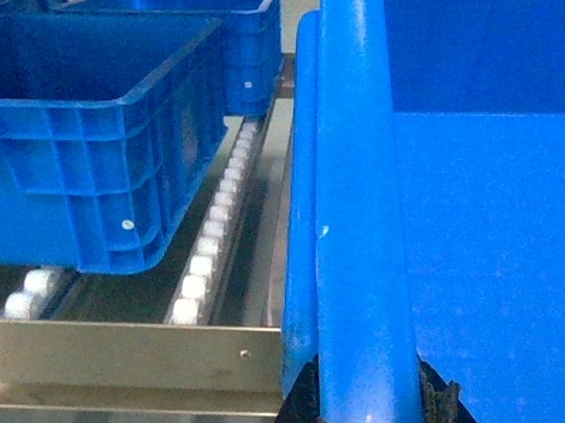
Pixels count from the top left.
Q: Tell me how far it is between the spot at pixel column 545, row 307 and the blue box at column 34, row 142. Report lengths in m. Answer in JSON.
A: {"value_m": 0.41}
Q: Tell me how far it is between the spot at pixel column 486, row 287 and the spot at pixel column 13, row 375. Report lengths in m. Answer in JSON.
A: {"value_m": 0.42}
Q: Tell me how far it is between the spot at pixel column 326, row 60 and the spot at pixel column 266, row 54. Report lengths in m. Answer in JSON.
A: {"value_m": 0.83}
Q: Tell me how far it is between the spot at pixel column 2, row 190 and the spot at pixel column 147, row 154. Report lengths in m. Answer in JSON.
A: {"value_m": 0.13}
